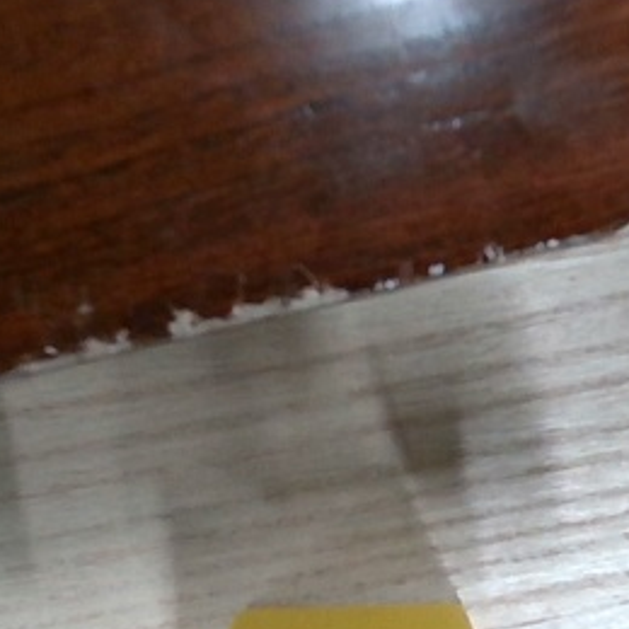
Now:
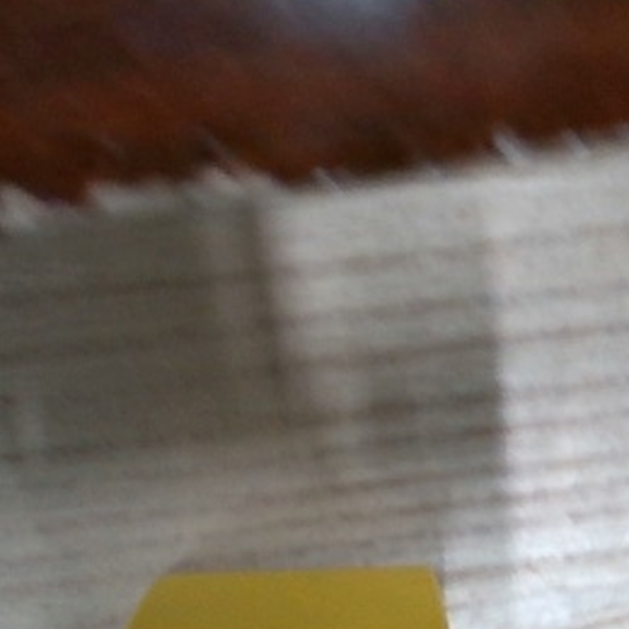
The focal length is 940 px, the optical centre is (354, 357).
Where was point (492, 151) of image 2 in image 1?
[485, 259]
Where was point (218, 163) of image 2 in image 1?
[310, 284]
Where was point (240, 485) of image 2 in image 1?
[347, 527]
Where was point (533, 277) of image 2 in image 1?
[573, 338]
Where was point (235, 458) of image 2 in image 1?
[342, 506]
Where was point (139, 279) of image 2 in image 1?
[256, 367]
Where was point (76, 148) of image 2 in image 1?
[221, 283]
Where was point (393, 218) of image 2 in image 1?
[453, 302]
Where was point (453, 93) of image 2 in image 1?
[455, 225]
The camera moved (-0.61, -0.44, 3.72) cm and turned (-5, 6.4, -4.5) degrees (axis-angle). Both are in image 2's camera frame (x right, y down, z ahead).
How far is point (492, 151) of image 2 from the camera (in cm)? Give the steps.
In image 1: (485, 259)
Lens distortion: small
With the camera's turn undone = (485, 259) rotated by (5, -6.4, 4.5) degrees = (391, 183)
Shift in x = 391 − 492 = -101 px
Pixels from centre = 391 − 354 = 37 px
Depth = (focal length × move right − pixels from centre × move ahead) / shift = (940 × (-0.61) − 37 × 3.72) / (-101) = (-573.4 − 137.64) / (-101) = -711.04 / (-101) = 7.0 cm
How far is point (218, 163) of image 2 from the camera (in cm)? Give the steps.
In image 1: (310, 284)
Lens distortion: small
With the camera's turn undone = (310, 284) rotated by (5, -6.4, 4.5) degrees = (212, 192)
Shift in y = 192 − 163 = 29 px
Pixels from centre = 192 − 357 = -165 px
Depth = (focal length × move down − pixels from centre × move ahead) / shift = (940 × (-0.44) − (-165) × 3.72) / 29 = (-413.6 − (-613.8)) / 29 = 200.2 / 29 = 6.9 cm
